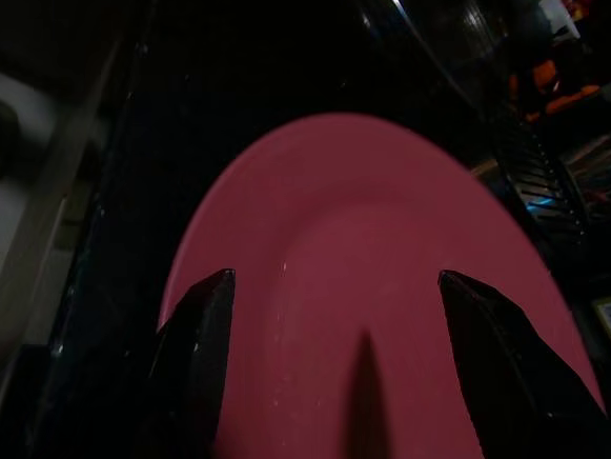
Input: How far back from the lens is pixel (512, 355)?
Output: 0.074 meters
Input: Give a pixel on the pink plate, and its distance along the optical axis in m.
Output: (387, 279), 0.179 meters
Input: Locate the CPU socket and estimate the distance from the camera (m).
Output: CPU socket not visible
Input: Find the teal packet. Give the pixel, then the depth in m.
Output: Not in the image
